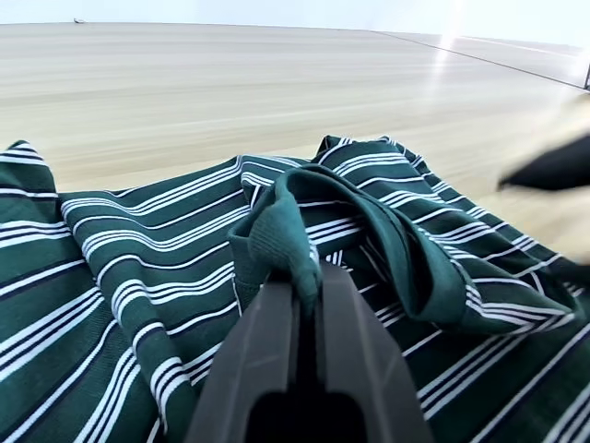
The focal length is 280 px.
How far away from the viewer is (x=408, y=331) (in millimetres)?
126

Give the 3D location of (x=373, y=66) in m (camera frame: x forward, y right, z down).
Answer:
(0.485, 0.129, -0.301)

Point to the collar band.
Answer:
(276,236)

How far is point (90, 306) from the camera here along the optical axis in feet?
0.398

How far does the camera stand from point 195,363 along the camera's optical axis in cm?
11.1

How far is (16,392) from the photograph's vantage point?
0.095m

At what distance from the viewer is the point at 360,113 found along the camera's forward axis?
0.333 m

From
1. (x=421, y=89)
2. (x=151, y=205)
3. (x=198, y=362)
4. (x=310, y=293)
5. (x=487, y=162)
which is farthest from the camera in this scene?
(x=421, y=89)

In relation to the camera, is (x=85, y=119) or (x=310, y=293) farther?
(x=85, y=119)

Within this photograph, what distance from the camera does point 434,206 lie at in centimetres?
17.1

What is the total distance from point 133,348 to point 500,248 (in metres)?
0.191

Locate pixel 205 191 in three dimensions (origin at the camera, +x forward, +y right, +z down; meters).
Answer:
(0.181, -0.061, -0.032)

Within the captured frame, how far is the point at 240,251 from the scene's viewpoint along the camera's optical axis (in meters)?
0.104

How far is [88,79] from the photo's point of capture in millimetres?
304

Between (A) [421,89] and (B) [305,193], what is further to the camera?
(A) [421,89]

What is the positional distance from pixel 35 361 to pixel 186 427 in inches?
2.53

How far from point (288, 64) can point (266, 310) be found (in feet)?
1.562

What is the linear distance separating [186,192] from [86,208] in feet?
0.172
